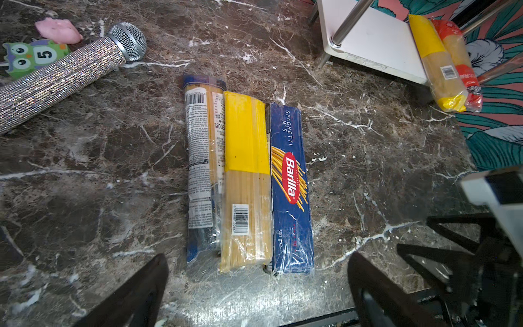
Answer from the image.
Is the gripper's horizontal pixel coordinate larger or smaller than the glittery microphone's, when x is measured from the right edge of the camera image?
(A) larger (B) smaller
(B)
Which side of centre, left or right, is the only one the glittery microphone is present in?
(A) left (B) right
(A)
